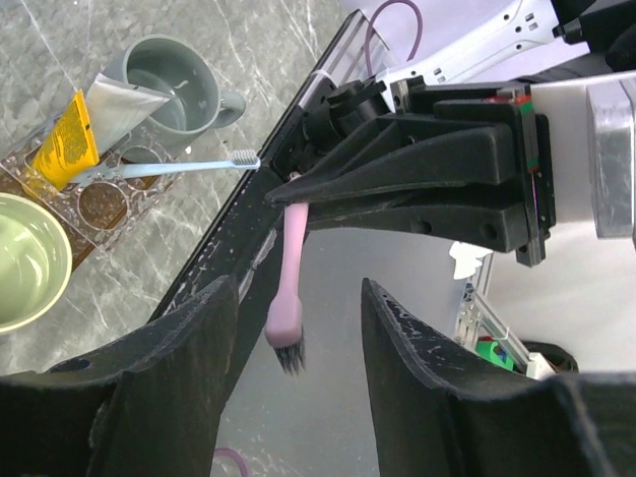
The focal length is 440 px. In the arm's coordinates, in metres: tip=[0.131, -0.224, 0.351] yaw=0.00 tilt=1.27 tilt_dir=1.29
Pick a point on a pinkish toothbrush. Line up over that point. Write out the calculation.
Pinkish toothbrush: at (283, 326)
Going straight down, the gripper lands at: (59, 328)
Error right in the picture ≈ -0.016 m (as if seen from straight overhead; perspective puts the point's pixel right of the landing spot)
Error up in the picture ≈ -0.015 m
Picture right, in the arm's axes = (cos(yaw), sin(yaw)) = (cos(0.00), sin(0.00)) = (1.000, 0.000)
Picture up, in the arm's axes = (-sin(yaw), cos(yaw)) = (0.000, 1.000)
Move = error right × picture right + error up × picture up = -0.016 × (1.000, 0.000) + (-0.015) × (0.000, 1.000) = (-0.016, -0.015) m
Target = tip + move = (0.131, -0.224) + (-0.016, -0.015) = (0.115, -0.239) m
Length of the move = √((-0.016)² + (-0.015)²) = 0.022 m
Lined up before moving (within 0.02 m)? 0.022 ≥ 0.02, so no
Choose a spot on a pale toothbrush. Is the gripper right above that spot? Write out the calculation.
Pale toothbrush: at (244, 161)
Going straight down, the gripper lands at: (59, 328)
Error right in the picture ≈ 0.074 m
Error up in the picture ≈ 0.127 m
Picture right, in the arm's axes = (cos(yaw), sin(yaw)) = (cos(0.00), sin(0.00)) = (1.000, 0.000)
Picture up, in the arm's axes = (-sin(yaw), cos(yaw)) = (0.000, 1.000)
Move = error right × picture right + error up × picture up = 0.074 × (1.000, 0.000) + 0.127 × (0.000, 1.000) = (0.074, 0.127) m
Target = tip + move = (0.131, -0.224) + (0.074, 0.127) = (0.205, -0.097) m
Length of the move = √(0.074² + 0.127²) = 0.147 m
Lined up (within 0.02 m)? 0.147 ≥ 0.02, so no
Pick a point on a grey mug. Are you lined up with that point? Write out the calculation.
Grey mug: at (161, 65)
Going straight down, the gripper lands at: (59, 328)
Error right in the picture ≈ 0.034 m
Error up in the picture ≈ 0.252 m
Picture right, in the arm's axes = (cos(yaw), sin(yaw)) = (cos(0.00), sin(0.00)) = (1.000, 0.000)
Picture up, in the arm's axes = (-sin(yaw), cos(yaw)) = (0.000, 1.000)
Move = error right × picture right + error up × picture up = 0.034 × (1.000, 0.000) + 0.252 × (0.000, 1.000) = (0.034, 0.252) m
Target = tip + move = (0.131, -0.224) + (0.034, 0.252) = (0.165, 0.028) m
Length of the move = √(0.034² + 0.252²) = 0.254 m
Lined up (within 0.02 m)? 0.254 ≥ 0.02, so no
